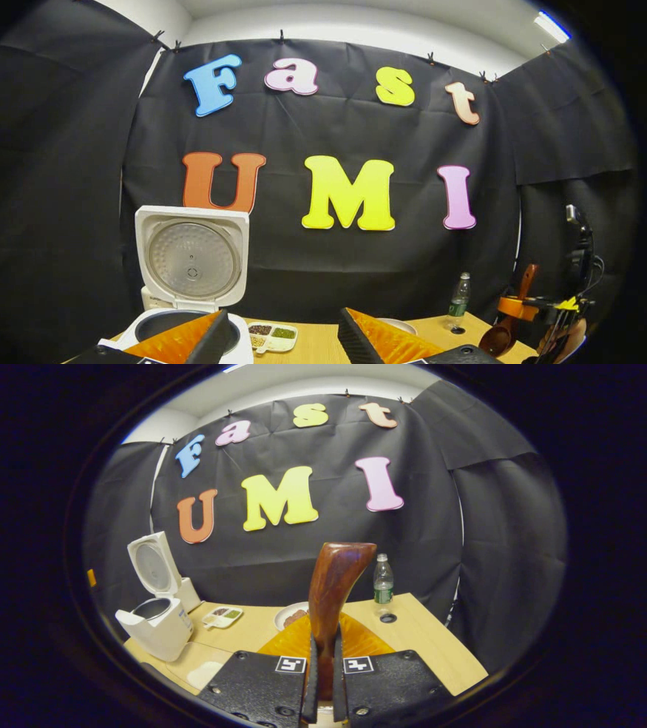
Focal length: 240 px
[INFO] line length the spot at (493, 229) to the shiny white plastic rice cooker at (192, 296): 1.034 m.
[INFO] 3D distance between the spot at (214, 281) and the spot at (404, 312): 0.710 m.
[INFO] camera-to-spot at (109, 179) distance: 0.586 m.
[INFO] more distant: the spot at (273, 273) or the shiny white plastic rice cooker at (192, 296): The spot at (273, 273).
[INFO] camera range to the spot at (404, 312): 0.728 m.
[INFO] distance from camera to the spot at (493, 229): 0.750 m.
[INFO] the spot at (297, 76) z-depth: 0.886 m.
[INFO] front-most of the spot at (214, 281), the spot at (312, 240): The spot at (214, 281).
